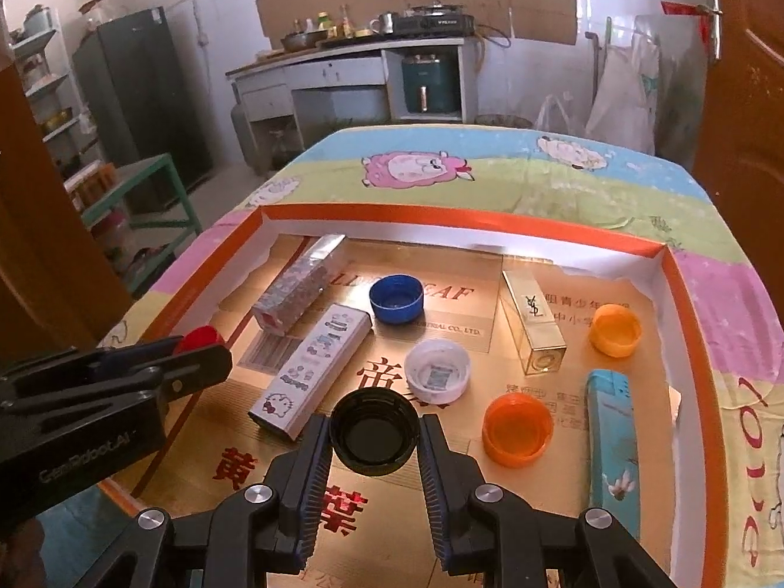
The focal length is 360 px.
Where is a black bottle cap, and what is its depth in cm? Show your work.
Position in the image: (372, 425)
Edges: (374, 387), (374, 475)
Apparent span = 475 − 387 = 88 px
Actual span ≈ 3.0 cm
Distance from the camera = focal length × actual span / apparent span = 360 × 3.0 / 88 = 12.3 cm
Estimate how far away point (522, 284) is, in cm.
18.3
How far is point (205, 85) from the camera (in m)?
1.985
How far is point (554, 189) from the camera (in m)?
0.293
